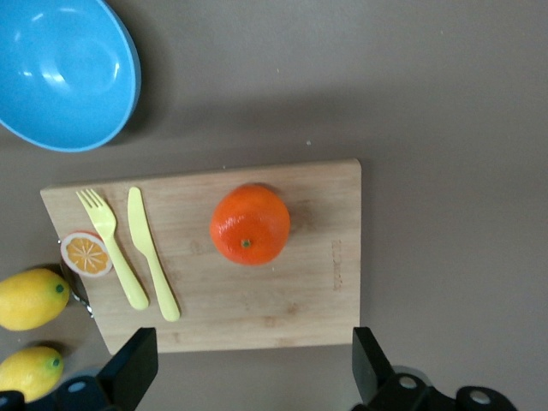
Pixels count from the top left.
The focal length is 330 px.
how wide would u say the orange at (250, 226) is 2.9 inches
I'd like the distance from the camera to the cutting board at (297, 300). 15.4 inches
